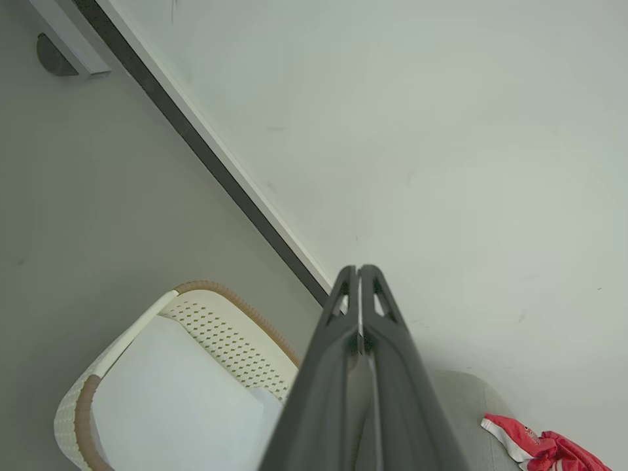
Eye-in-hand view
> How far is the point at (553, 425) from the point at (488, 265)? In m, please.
0.618
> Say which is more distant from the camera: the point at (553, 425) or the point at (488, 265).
point at (553, 425)
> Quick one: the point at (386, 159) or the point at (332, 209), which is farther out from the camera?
point at (332, 209)
